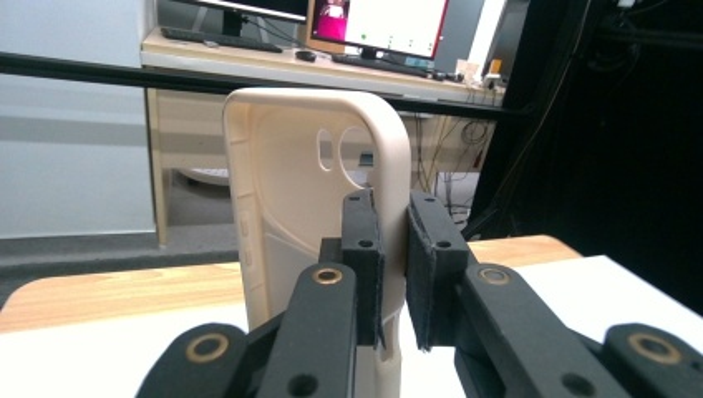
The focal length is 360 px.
Measure how much further back the surface at x=559, y=30 is relative to the surface at x=269, y=340. I need it in m. Reply in plain English.
Answer: The surface at x=559, y=30 sits deeper in the scene than the surface at x=269, y=340, by 1.21 metres.
Depth reading at the surface at x=183, y=136 (m)? Reply in plain English.
Answer: Relative to the camera, the surface at x=183, y=136 sits at a depth of 1.28 metres.
From the surface at x=508, y=226, how far is the surface at x=183, y=136 (m)? Reply in plain English.
Answer: The surface at x=508, y=226 and the surface at x=183, y=136 sit about 1.36 metres from each other.
Given the surface at x=508, y=226 and the surface at x=55, y=375, return the one closer to the camera. Reply in plain English.
Answer: Weighing the surface at x=508, y=226 against the surface at x=55, y=375 for camera distance, the nearer is the surface at x=55, y=375.
